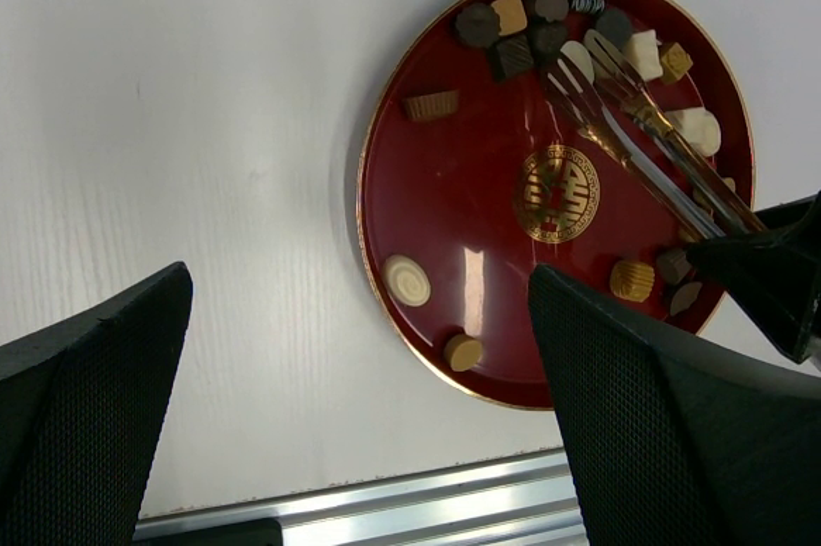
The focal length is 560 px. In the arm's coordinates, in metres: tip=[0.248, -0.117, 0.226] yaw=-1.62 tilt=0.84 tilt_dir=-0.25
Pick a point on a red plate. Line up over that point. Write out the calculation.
Red plate: pixel (441, 180)
Spot straight below the gripper: (288, 220)
Gap right in the image ≈ 0.101 m
Gap up in the image ≈ 0.026 m
Image right, in the arm's axes = (cos(yaw), sin(yaw)) = (cos(-1.62), sin(-1.62)) = (-0.049, -0.999)
Image up, in the arm's axes = (-sin(yaw), cos(yaw)) = (0.999, -0.049)
Move = gap right * image right + gap up * image up = 0.101 * (-0.049, -0.999) + 0.026 * (0.999, -0.049) = (0.021, -0.102) m
Goal = tip + move = (0.248, -0.117) + (0.021, -0.102) = (0.269, -0.219) m
Length of the move = sqrt(0.021^2 + (-0.102)^2) = 0.104 m
Lined up to begin with (within 0.02 m)? 0.104 >= 0.02, so no
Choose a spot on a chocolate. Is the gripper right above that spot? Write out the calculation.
Chocolate: pixel (478, 18)
Spot straight below the gripper: (288, 220)
Gap right in the image ≈ 0.116 m
Gap up in the image ≈ 0.129 m
Image right, in the arm's axes = (cos(yaw), sin(yaw)) = (cos(-1.62), sin(-1.62)) = (-0.049, -0.999)
Image up, in the arm's axes = (-sin(yaw), cos(yaw)) = (0.999, -0.049)
Move = gap right * image right + gap up * image up = 0.116 * (-0.049, -0.999) + 0.129 * (0.999, -0.049) = (0.123, -0.122) m
Goal = tip + move = (0.248, -0.117) + (0.123, -0.122) = (0.371, -0.239) m
Length of the move = sqrt(0.123^2 + (-0.122)^2) = 0.173 m
Lined up (within 0.02 m)? 0.173 >= 0.02, so no
